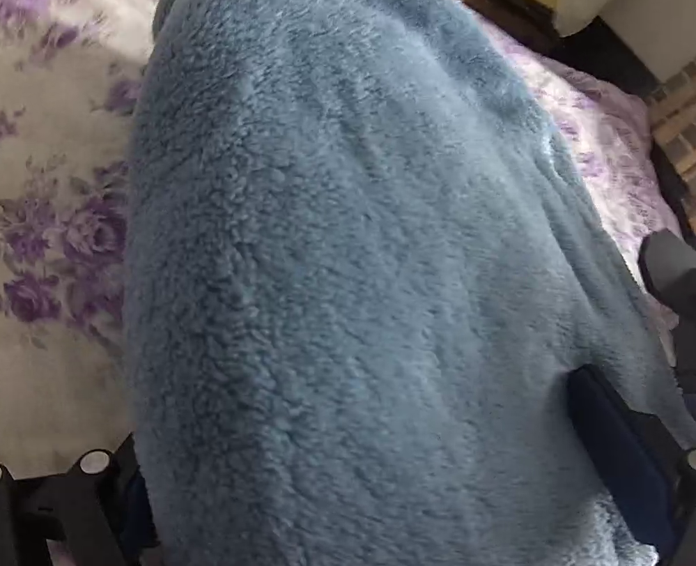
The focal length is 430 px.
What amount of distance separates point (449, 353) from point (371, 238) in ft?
0.086

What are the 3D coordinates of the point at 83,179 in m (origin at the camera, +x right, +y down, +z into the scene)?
(-0.103, -0.037, 0.138)

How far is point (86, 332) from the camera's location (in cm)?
11.9

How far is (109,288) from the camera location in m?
0.130

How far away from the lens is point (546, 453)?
0.080 metres

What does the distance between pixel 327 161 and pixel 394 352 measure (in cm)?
3.7

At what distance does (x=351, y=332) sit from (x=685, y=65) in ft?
2.870

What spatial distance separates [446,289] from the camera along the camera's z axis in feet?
0.275

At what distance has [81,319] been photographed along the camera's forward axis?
0.119 m

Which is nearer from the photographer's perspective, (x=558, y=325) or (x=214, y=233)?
(x=214, y=233)

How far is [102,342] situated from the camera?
0.395 ft

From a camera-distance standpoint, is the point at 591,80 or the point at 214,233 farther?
the point at 591,80

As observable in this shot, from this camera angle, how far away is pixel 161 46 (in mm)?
78

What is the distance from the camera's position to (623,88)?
0.652 meters

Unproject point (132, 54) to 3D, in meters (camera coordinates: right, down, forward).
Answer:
(-0.108, -0.106, 0.167)

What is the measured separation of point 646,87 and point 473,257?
0.851 m

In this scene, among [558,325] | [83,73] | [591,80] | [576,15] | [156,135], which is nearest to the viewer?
[156,135]

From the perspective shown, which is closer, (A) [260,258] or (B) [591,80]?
(A) [260,258]

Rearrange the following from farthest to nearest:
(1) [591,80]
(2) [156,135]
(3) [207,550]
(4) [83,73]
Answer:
(1) [591,80], (4) [83,73], (2) [156,135], (3) [207,550]

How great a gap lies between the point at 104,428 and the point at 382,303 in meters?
0.096

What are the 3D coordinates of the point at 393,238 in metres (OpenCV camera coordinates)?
(0.009, -0.008, 0.081)

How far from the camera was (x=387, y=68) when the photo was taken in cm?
9.6

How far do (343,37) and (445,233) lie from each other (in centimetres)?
5.4
